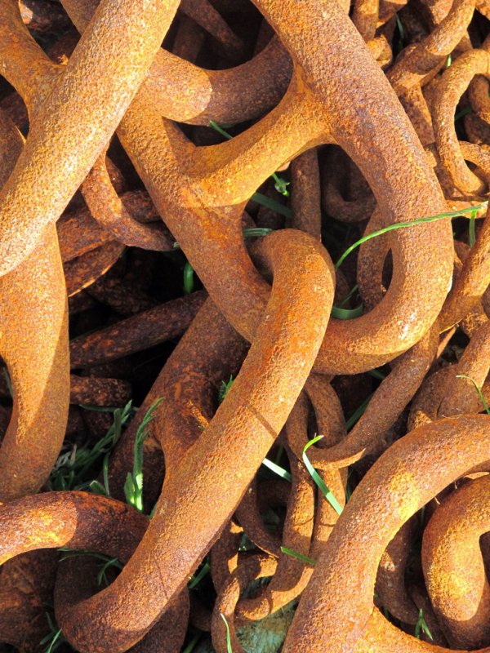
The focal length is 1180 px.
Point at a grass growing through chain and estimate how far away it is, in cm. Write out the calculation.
Position in the image: (405, 225)
Edges: (335, 264), (482, 204)
Apparent span = √((482 − 335)² + (264 − 204)²) = 159 px
Physical span ≈ 10.0 cm
Distance from the camera = focal length × physical span ÷ apparent span = 1180 × 10.0 ÷ 159 = 74.2 cm
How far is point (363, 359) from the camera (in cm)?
75.6
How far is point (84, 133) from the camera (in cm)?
73.0
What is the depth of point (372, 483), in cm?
72.2
